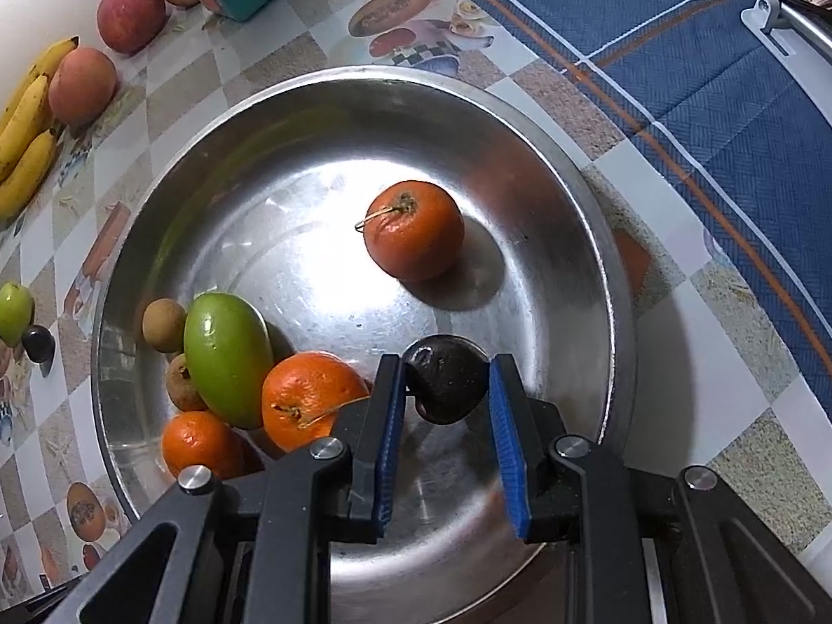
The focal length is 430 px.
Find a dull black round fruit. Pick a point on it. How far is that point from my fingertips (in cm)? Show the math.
Where the fingertips would meet: at (445, 375), depth ≈ 12.9 cm
Dull black round fruit: at (448, 382), depth ≈ 12.1 cm
Forward = object depth - fingertip depth = 12.1 - 12.9 = -0.8 cm
Right of the fingertips ≈ 0.1 cm
Down from the fingertips ≈ 0.0 cm
Straight-line distance = sqrt(forward^2 + right^2 + down^2) = sqrt((-0.8)^2 + 0.1^2 + 0.0^2) = 0.8 cm
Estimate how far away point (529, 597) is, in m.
0.119
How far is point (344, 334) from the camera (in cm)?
16.9
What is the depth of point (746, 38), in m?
0.176
